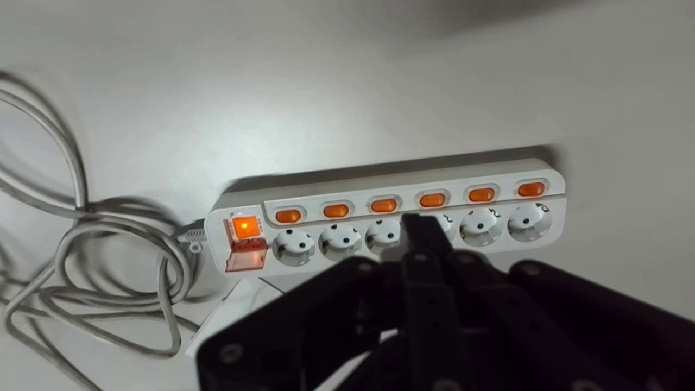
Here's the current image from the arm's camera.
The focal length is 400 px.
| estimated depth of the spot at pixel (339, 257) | 36.9 centimeters |
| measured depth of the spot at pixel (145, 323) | 43.5 centimeters |
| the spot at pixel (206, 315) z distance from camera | 43.8 centimeters |
